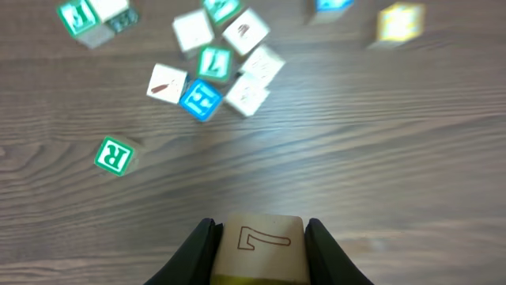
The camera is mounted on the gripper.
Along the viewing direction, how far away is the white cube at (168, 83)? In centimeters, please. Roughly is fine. 24
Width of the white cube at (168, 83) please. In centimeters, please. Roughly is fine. 3
